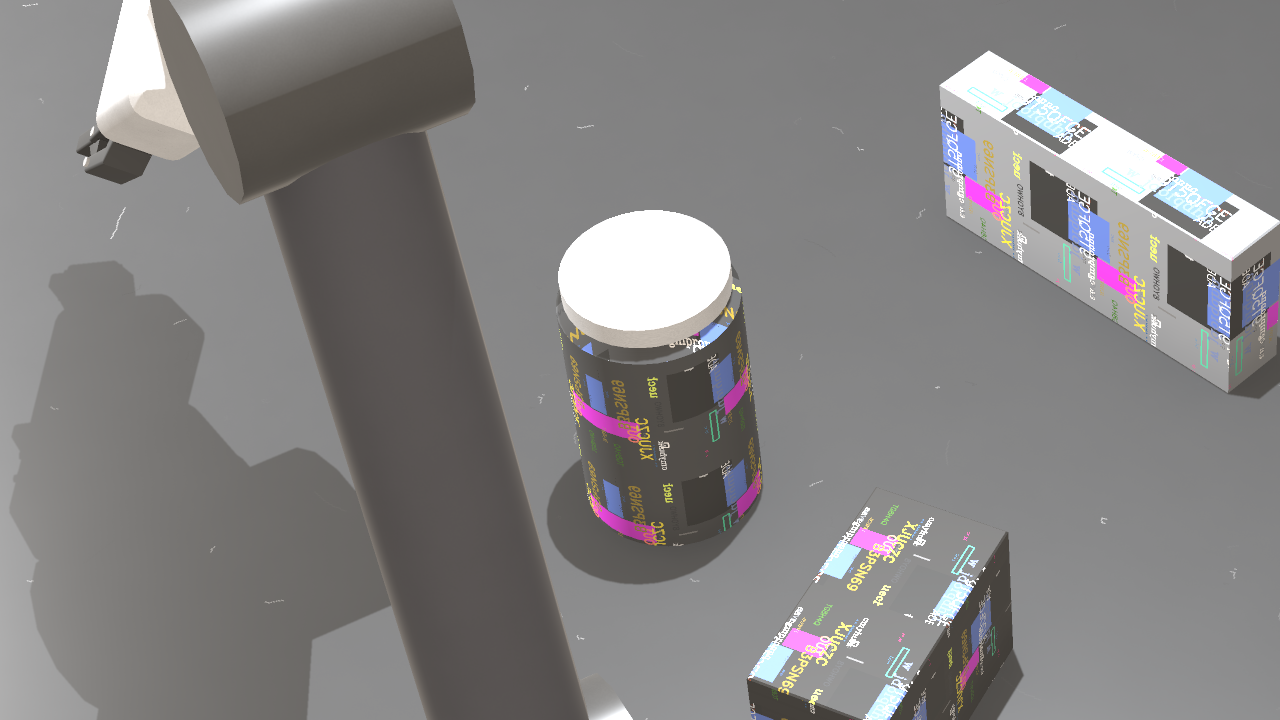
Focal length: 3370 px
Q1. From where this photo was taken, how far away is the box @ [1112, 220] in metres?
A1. About 1.63 m from the camera.

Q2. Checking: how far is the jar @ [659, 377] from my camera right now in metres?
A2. It's 1.52 m away.

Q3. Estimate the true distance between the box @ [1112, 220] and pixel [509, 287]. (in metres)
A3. Looks like 0.32 m.

